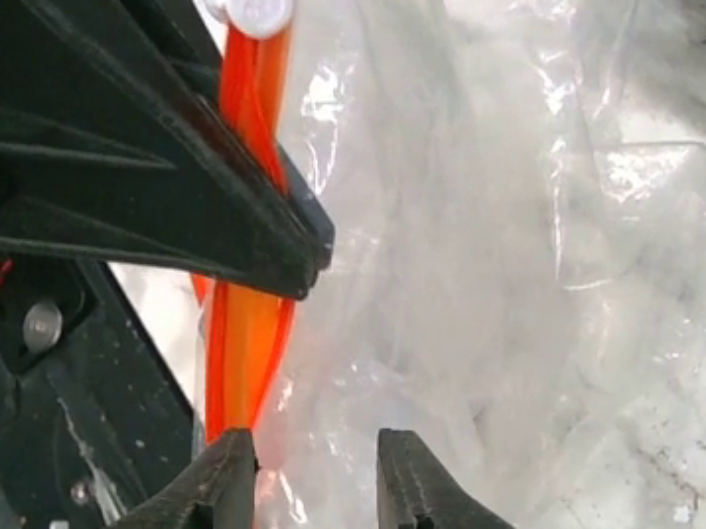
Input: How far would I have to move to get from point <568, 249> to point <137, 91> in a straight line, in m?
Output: 0.224 m
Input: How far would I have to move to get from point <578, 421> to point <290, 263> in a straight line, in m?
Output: 0.191 m
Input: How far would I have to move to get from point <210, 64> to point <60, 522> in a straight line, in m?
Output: 0.331 m
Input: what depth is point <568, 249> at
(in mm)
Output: 325 mm
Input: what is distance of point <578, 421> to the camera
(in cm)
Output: 30.6 cm
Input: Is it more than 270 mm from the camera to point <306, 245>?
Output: No
